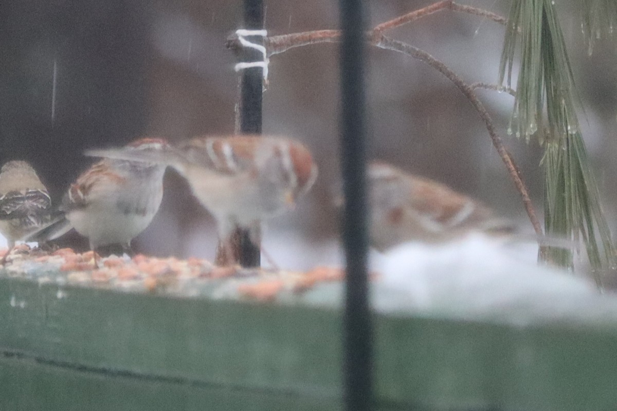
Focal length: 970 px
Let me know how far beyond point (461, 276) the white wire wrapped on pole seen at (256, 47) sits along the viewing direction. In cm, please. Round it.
11 centimetres
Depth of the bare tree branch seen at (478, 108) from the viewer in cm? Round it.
61 centimetres
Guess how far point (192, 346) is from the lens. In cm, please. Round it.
53 centimetres
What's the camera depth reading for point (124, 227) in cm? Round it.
62 centimetres
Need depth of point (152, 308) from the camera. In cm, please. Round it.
54 centimetres
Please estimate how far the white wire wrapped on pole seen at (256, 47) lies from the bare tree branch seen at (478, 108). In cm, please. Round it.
15 centimetres
